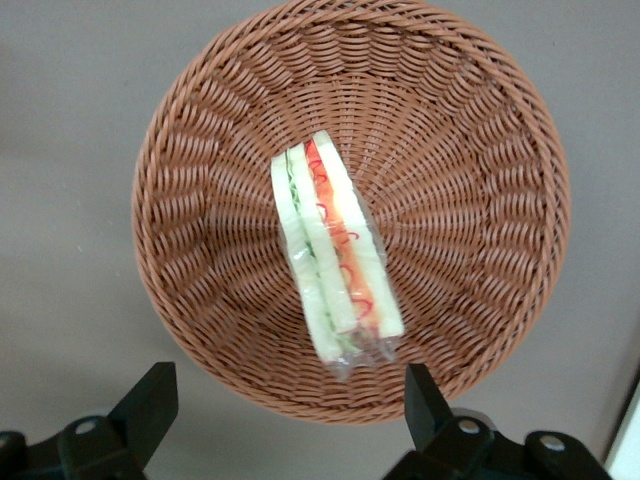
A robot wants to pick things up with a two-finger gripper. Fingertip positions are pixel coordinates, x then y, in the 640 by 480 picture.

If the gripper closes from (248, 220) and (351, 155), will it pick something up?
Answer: No

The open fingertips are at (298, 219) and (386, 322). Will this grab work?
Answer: No

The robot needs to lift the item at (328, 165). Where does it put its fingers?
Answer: [[281, 285], [396, 240]]

